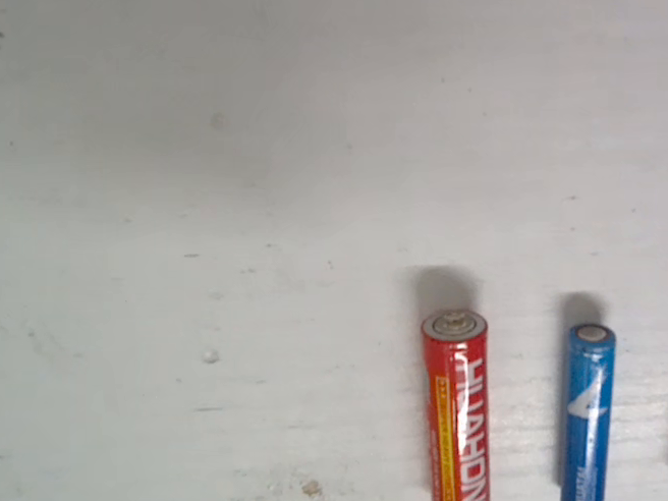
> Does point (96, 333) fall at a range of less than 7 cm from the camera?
Nope.
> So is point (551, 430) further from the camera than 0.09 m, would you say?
Yep.
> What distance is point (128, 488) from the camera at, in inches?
6.4 in from the camera.
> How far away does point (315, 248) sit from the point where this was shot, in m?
Depth: 0.140 m.
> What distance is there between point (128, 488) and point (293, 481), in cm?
roughly 3.6 cm
